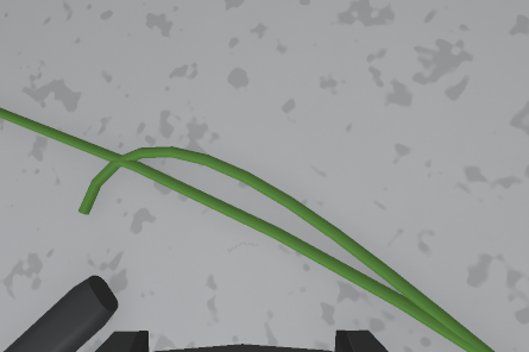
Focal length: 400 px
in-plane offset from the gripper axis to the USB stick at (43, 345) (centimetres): 6 to the left; 1 down
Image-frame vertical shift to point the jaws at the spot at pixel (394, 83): up
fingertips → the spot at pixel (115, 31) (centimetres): 10
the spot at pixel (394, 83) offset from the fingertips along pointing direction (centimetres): 2
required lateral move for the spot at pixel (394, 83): right
